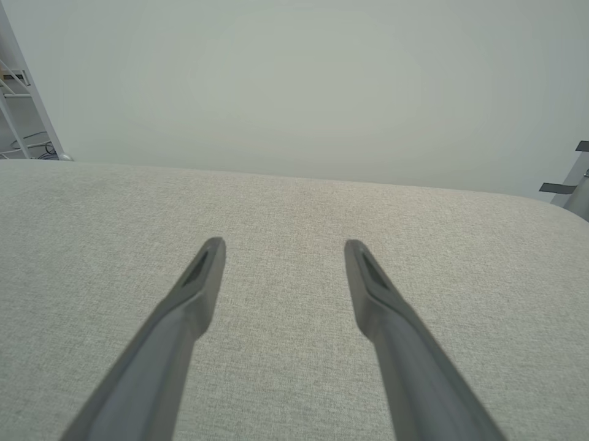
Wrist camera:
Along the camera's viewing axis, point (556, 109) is 54.7 cm out.
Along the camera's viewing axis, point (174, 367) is 6.4 cm out.
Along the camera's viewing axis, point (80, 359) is 20.8 cm out.
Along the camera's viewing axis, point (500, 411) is 20.4 cm out.
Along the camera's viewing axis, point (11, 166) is 46.5 cm out.
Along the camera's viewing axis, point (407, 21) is 49.4 cm out.
